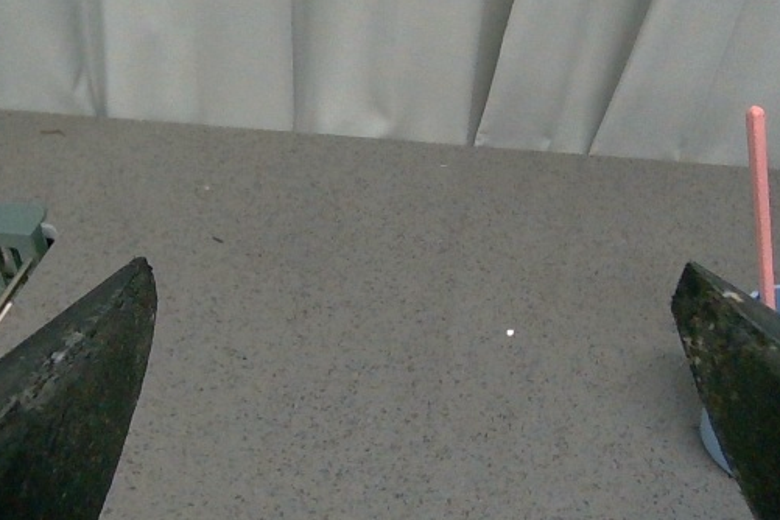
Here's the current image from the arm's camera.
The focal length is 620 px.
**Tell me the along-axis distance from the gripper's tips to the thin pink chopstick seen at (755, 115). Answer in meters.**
0.198

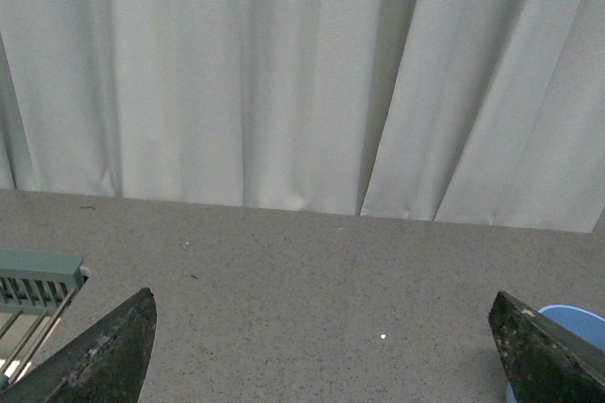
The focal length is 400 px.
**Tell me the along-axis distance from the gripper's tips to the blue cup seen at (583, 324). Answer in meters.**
0.191

